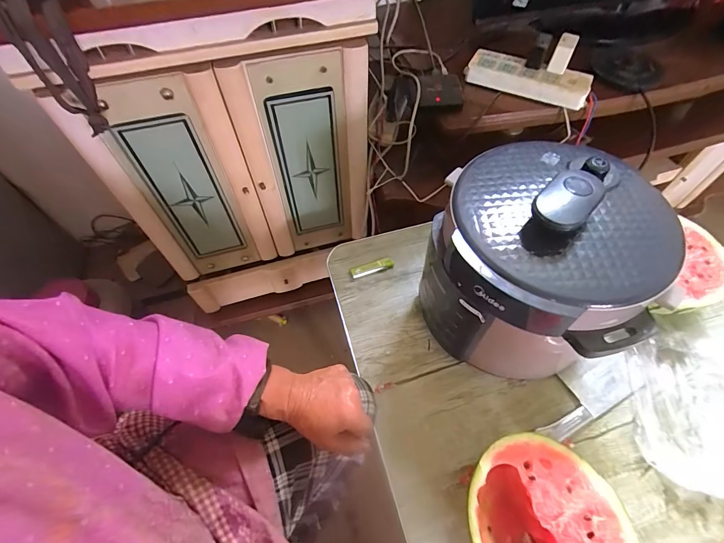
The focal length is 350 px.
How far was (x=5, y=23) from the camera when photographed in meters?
0.406

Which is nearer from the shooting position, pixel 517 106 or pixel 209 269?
pixel 517 106

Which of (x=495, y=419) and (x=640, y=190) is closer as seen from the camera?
(x=640, y=190)

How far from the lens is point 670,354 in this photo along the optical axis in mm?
556

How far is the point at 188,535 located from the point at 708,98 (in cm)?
142.3

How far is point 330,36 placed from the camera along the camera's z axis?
1.713ft

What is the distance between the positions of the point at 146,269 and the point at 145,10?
0.907 meters

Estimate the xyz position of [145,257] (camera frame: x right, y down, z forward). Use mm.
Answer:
(-700, -46, 1146)

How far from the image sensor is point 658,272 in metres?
0.373

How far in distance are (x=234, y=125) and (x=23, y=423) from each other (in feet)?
1.664

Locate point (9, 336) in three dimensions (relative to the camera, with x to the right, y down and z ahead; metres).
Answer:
(-0.250, 0.046, 0.252)

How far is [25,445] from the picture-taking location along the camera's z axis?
22.8 centimetres

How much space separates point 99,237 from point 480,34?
1317mm

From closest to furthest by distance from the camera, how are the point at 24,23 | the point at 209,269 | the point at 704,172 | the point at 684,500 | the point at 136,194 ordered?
1. the point at 24,23
2. the point at 684,500
3. the point at 136,194
4. the point at 209,269
5. the point at 704,172

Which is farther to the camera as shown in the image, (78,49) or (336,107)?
(336,107)

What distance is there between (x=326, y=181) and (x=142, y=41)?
0.382 metres

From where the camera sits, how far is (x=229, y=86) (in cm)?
54.4

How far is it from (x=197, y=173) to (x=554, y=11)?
0.808 meters

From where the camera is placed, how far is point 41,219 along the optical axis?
115.9 cm

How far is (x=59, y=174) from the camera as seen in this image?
101.3cm

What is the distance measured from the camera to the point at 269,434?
436 millimetres

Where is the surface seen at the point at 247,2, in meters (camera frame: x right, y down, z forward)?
(-0.142, -0.334, 0.441)

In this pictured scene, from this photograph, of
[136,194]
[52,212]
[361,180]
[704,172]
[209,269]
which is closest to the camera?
[136,194]
